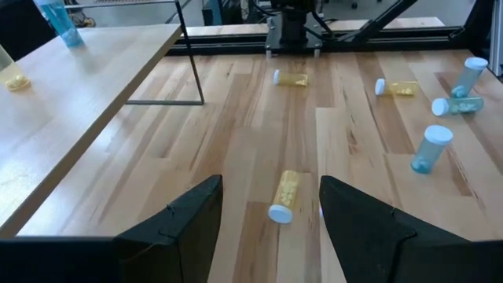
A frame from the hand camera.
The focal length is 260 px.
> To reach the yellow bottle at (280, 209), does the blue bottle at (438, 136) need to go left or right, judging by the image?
Left
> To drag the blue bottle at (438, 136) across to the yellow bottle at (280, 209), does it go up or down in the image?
Down
